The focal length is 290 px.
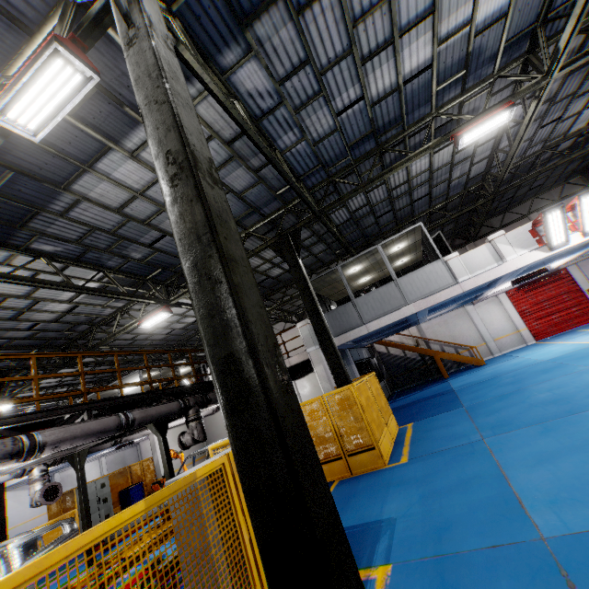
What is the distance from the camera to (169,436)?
1733 cm

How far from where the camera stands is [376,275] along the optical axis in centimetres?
1753

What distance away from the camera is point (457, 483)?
5.54 m

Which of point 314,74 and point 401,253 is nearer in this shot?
point 314,74

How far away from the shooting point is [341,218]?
14.0m

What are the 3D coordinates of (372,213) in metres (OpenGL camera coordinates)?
(3.85, 4.03, -14.59)

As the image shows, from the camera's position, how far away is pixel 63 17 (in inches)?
174

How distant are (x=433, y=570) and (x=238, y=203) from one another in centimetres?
1011

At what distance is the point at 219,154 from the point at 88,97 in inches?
121

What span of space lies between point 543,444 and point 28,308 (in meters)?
16.4

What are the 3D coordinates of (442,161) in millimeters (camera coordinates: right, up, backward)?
(6305, 5676, -12570)

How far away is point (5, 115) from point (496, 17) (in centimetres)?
1074

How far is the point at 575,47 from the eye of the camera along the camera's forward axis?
30.5ft

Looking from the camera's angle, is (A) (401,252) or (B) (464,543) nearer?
(B) (464,543)

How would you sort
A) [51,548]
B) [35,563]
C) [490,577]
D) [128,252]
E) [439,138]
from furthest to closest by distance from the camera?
[128,252], [439,138], [51,548], [490,577], [35,563]

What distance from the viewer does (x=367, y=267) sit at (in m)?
15.4

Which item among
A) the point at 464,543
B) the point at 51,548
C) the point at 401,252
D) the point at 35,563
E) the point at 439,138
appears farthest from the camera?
the point at 401,252

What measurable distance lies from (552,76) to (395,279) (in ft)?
24.9

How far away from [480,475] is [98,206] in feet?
36.2

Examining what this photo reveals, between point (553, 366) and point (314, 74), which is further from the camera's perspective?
point (553, 366)

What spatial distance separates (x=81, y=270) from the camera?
10.6m

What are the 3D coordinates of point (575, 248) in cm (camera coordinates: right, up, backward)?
(1245, 202, -1304)

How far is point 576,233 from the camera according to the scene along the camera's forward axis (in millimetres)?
10336
